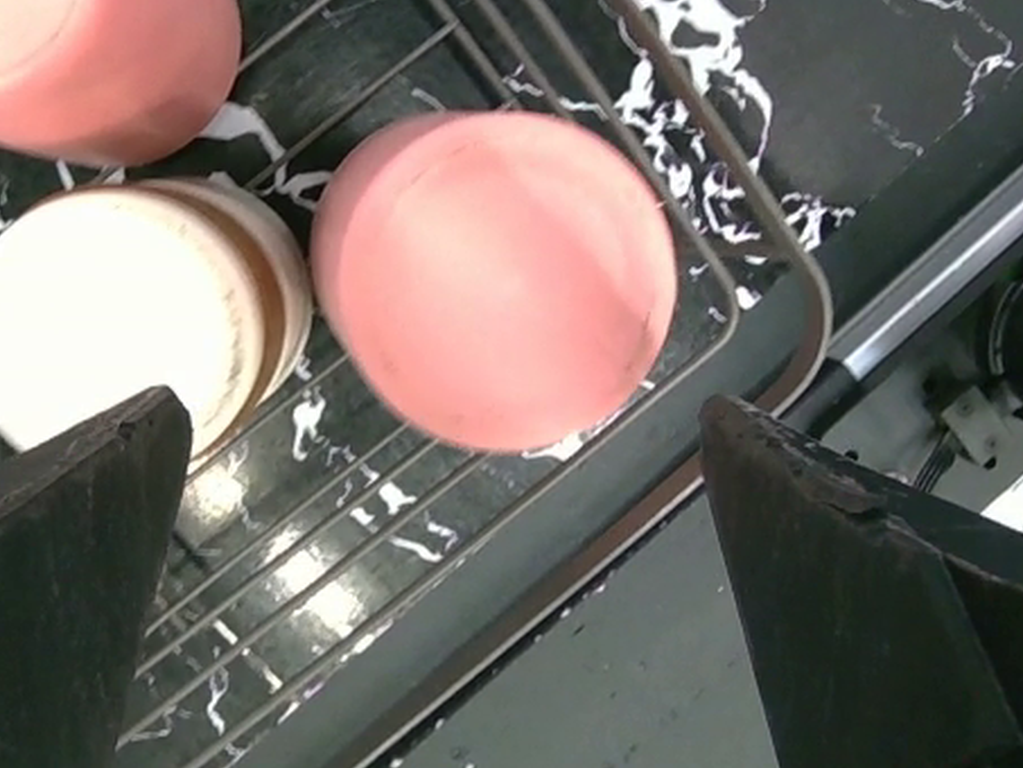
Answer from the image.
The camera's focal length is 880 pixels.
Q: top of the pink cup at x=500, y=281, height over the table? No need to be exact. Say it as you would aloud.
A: one hundred fifty-six millimetres
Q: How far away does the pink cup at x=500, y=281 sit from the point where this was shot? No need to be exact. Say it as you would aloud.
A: one hundred fifty-two millimetres
